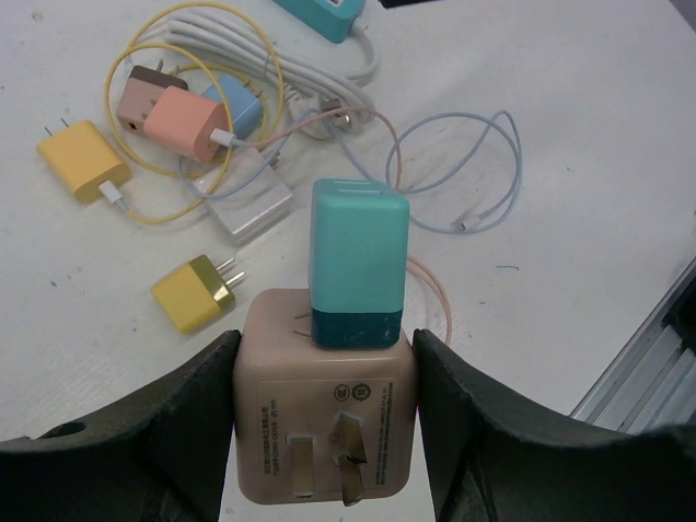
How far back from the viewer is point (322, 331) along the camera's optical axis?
0.117 metres

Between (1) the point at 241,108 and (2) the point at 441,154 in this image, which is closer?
(1) the point at 241,108

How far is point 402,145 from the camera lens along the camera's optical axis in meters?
0.394

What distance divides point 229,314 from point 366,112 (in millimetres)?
199

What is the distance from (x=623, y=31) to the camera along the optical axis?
503mm

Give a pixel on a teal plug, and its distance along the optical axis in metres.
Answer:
(359, 262), 0.113 metres

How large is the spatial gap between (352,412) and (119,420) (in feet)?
0.208

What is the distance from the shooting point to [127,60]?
1.134ft

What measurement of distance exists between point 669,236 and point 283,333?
1.600 ft

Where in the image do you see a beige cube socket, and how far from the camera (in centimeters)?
(326, 431), 12.2 centimeters

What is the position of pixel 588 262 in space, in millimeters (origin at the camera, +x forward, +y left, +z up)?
(416, -238, -1)

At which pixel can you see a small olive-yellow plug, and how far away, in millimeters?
(197, 292), 297 millimeters

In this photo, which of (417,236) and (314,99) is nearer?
(314,99)

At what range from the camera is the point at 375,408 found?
0.122 metres

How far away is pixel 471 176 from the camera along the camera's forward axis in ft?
1.328

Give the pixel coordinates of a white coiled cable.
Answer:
(242,46)

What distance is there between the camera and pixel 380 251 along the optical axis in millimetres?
113

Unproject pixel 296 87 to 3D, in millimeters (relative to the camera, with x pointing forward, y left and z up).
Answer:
(356, 43, 145)

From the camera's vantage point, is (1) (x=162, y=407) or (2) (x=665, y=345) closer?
(1) (x=162, y=407)

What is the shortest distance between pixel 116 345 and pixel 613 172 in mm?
497

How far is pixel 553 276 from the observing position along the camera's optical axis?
15.83 inches
